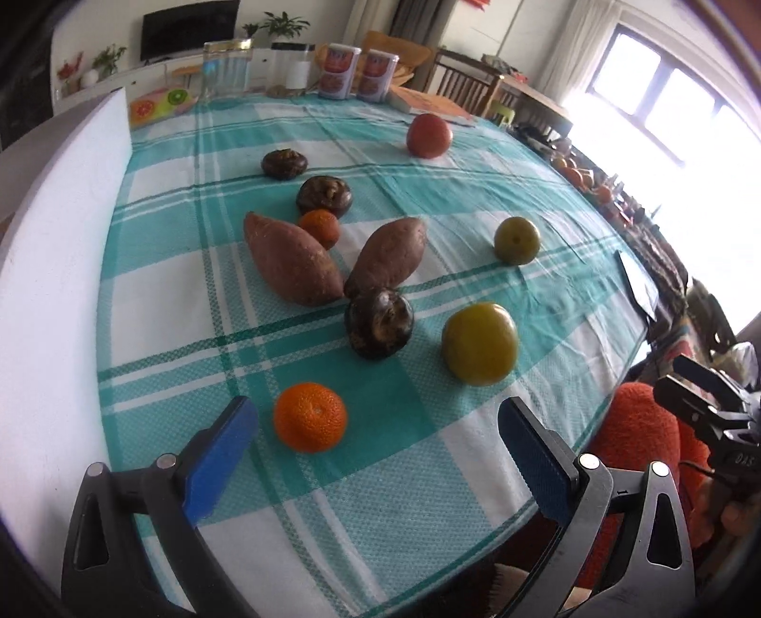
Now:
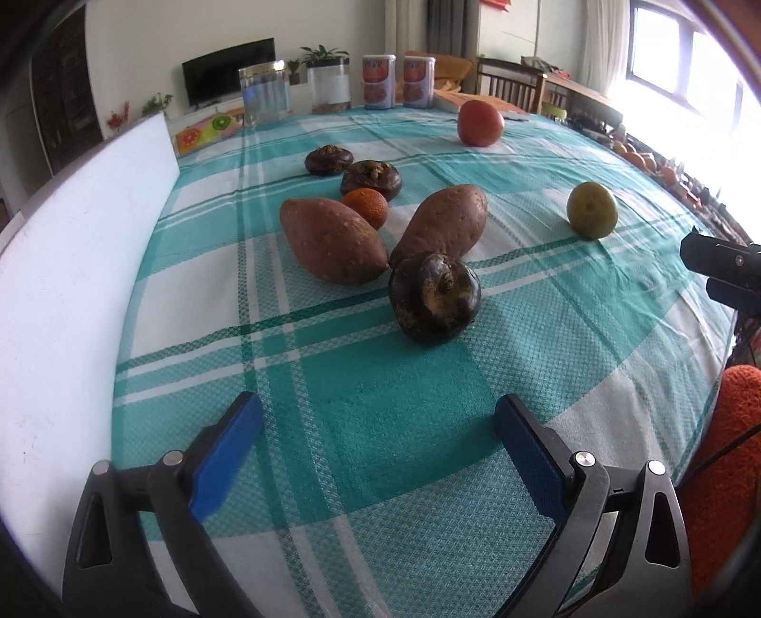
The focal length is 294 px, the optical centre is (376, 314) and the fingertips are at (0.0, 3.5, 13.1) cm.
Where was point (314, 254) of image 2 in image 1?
[282, 280]
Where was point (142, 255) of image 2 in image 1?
[103, 252]
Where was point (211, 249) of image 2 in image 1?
[176, 253]
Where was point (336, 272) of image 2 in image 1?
[300, 297]
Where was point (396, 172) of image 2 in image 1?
[348, 190]
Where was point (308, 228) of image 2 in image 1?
[278, 256]
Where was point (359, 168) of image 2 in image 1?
[316, 185]
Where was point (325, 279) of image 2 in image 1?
[289, 299]
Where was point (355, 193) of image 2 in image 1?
[313, 216]
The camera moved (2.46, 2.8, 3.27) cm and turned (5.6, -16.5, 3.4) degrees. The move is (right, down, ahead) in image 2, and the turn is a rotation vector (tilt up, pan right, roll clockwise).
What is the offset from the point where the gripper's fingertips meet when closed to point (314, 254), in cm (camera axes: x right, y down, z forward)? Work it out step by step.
Same point in image 1: (282, 280)
Lens distortion: small
Corrected for the turn = (282, 280) rotated by (-5.6, 16.5, -3.4) degrees = (369, 313)
Parallax in y = 313 - 254 = 59 px
Pixels from centre = 313 - 314 = -1 px
Depth = (focal length × move down - pixels from centre × move ahead) / parallax = (294 × 2.8 - (-1) × 3.27) / 59 = (823.2 - (-3.27)) / 59 = 826.47 / 59 = 14.0 cm
Right of the camera ≈ -3.0 cm
Down from the camera ≈ -3.0 cm
From the fingertips = (right, down, depth) - fingertips = (-3.0, -3.0, 14.0) - (0.0, 3.5, 13.1) = (-3.0, -6.5, 0.9) cm
Between the fingers? no
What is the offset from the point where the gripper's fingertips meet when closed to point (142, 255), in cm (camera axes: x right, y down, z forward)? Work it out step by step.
Same point in image 1: (103, 252)
Lens distortion: too large to triangulate
Depth ≈ 18.3 cm
Right of the camera ≈ -19.4 cm
Down from the camera ≈ -4.8 cm
From the fingertips = (right, down, depth) - fingertips = (-19.4, -4.8, 18.3) - (0.0, 3.5, 13.1) = (-19.4, -8.3, 5.2) cm
Between the fingers? no
